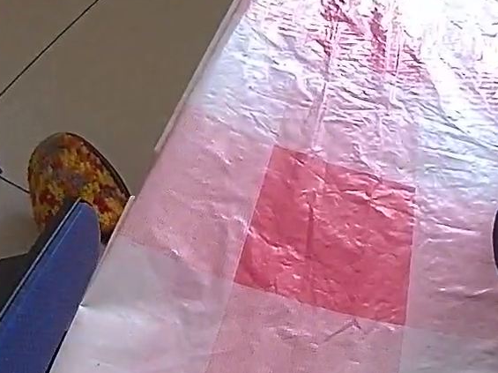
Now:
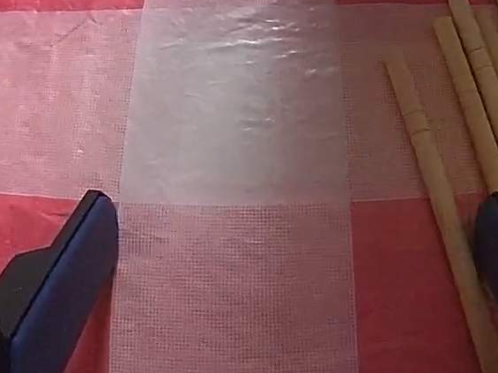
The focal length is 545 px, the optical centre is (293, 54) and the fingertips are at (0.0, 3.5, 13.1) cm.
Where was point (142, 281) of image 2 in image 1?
out of view
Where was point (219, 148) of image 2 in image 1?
out of view
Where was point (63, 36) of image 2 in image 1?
[328, 336]
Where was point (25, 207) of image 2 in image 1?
out of view
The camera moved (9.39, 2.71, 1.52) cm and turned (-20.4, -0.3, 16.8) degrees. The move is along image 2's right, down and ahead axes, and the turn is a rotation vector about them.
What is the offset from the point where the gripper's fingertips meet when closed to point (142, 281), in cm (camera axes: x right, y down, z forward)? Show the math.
In image 1: out of view, so can't triangulate
Depth by eye ~ 11.4 cm
Right of the camera ~ -3.5 cm
Down from the camera ~ 5.2 cm
Offset = (right, down, depth) - fingertips = (-3.5, 5.2, 11.4) - (0.0, 3.5, 13.1) = (-3.5, 1.7, -1.7) cm
Would the fingertips close on that exact spot? maybe
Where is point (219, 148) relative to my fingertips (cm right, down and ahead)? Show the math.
In image 1: out of view, so can't triangulate
Depth by eye ~ 13.2 cm
Right of the camera = (x - centre x) * depth / focal length = (219 - 293) * 13.2 / 545 = -1.8 cm
Down from the camera = (y - centre y) * depth / focal length = (148 - 54) * 13.2 / 545 = 2.3 cm
Offset = (right, down, depth) - fingertips = (-1.8, 2.3, 13.2) - (0.0, 3.5, 13.1) = (-1.8, -1.2, 0.1) cm
Would the fingertips close on that exact spot? maybe
